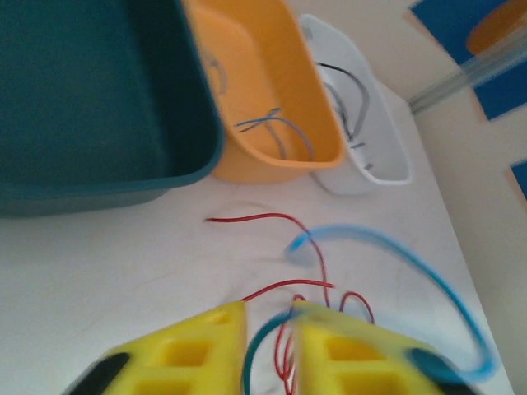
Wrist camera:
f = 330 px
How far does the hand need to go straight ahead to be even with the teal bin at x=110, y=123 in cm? 17.0 cm
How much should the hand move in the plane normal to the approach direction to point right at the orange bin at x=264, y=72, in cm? 0.3 cm left, 3.8 cm up
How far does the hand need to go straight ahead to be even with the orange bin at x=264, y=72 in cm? 36.1 cm
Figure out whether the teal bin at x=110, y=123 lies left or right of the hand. Left
